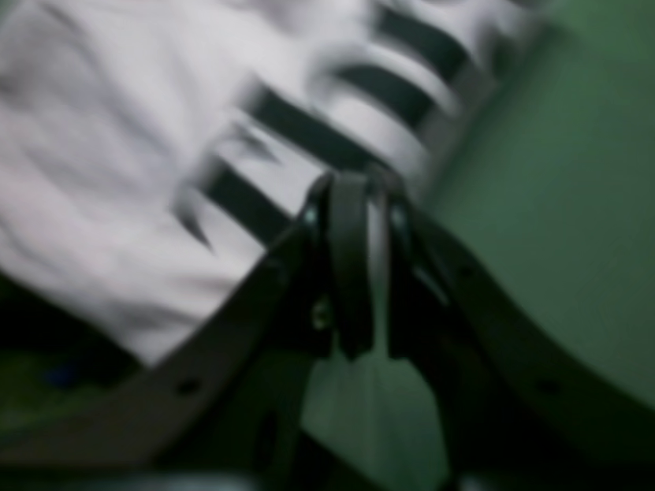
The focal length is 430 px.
Please tell me whether the spot at pixel (231,341) or the spot at pixel (478,239) is farther from the camera.
Answer:
the spot at pixel (478,239)
Please tell me whether the spot at pixel (601,185) or the spot at pixel (72,42) is farther from the camera.
Answer:
the spot at pixel (72,42)
Please tell me whether the spot at pixel (285,102) or the spot at pixel (1,81) is farther from the camera.
Answer:
the spot at pixel (1,81)
How far from the camera would you say the spot at pixel (135,291) is?
Answer:
0.193 meters
Give the 3D distance separating the spot at pixel (72,42) and the spot at pixel (285,102).
Answer:
0.119 meters
Please estimate how far the spot at pixel (1,81) lies from the spot at pixel (478,239).
Answer:
0.246 meters
